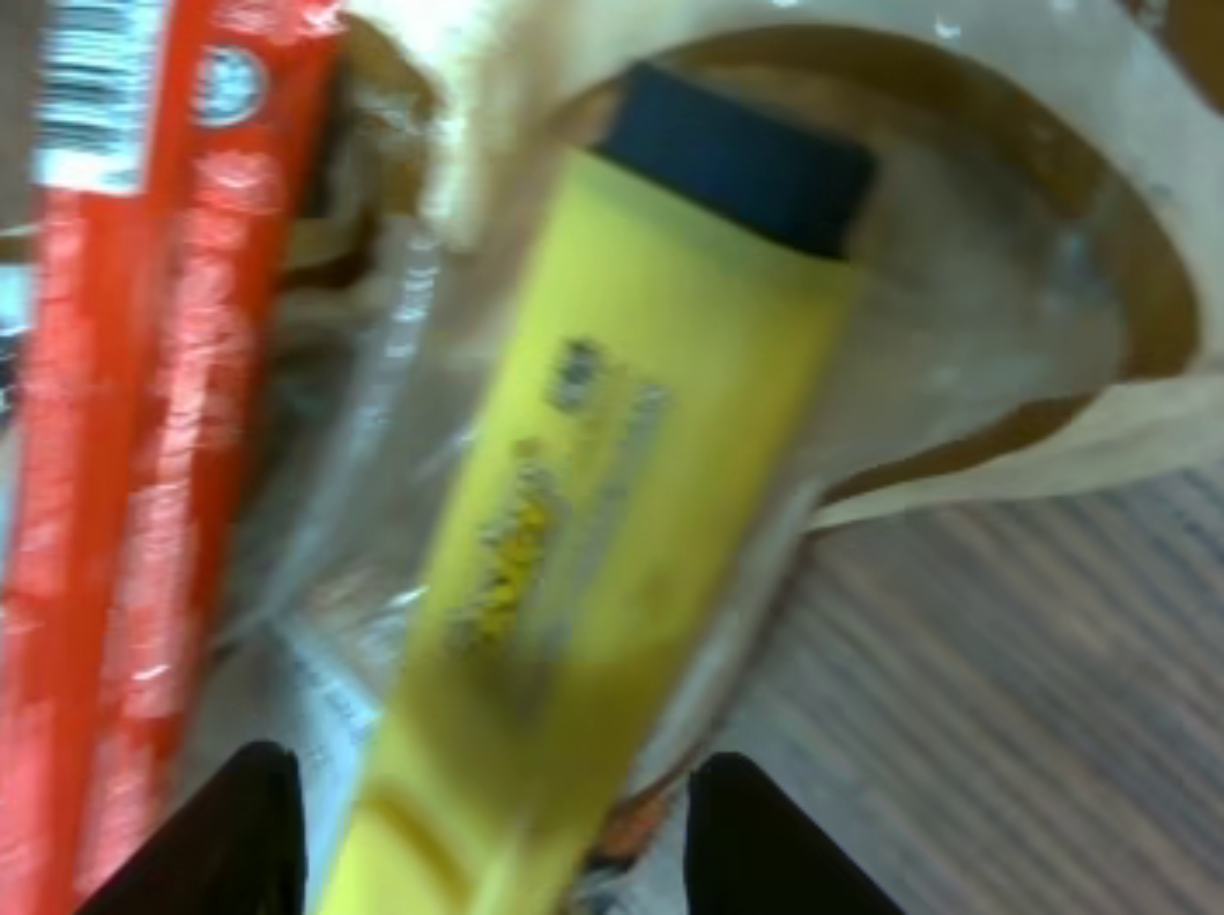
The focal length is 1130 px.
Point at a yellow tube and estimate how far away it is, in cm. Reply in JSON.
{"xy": [674, 310], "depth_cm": 8.5}
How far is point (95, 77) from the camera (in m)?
0.111
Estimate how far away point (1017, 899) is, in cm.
13.1
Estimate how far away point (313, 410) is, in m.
0.110
